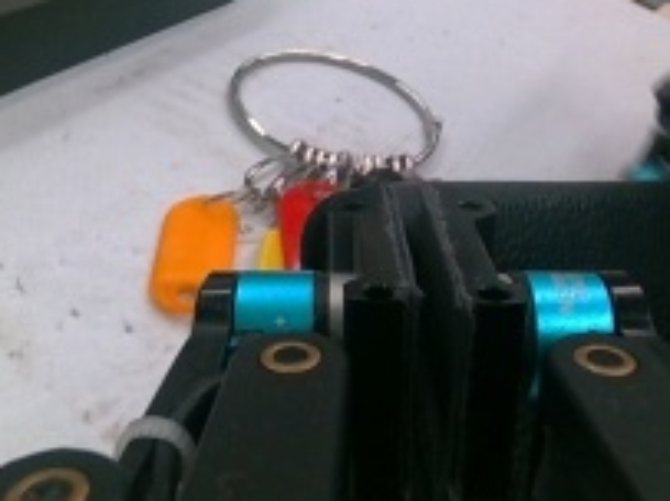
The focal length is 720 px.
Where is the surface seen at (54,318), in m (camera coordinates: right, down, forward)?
(-0.071, 0.017, 0.183)

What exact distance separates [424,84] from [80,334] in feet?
0.670

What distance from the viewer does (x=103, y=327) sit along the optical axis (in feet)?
0.604

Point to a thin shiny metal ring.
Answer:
[335,107]

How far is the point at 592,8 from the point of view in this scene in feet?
1.539

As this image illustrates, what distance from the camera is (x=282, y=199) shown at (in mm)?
217

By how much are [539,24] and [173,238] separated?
301 mm

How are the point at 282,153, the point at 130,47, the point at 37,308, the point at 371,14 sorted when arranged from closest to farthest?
the point at 37,308
the point at 282,153
the point at 130,47
the point at 371,14

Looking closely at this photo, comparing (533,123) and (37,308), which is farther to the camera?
(533,123)

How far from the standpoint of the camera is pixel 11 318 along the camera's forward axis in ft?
0.589

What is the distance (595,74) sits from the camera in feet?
1.265

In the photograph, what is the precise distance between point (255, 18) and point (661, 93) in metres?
0.180

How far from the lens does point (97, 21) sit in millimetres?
265

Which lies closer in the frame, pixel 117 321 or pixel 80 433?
pixel 80 433

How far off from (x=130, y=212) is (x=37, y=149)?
4.0 cm

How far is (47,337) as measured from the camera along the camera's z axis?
17.8 cm

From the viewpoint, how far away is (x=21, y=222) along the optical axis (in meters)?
0.204

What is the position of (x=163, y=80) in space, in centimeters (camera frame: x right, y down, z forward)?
(-6.6, -6.5, 27.5)
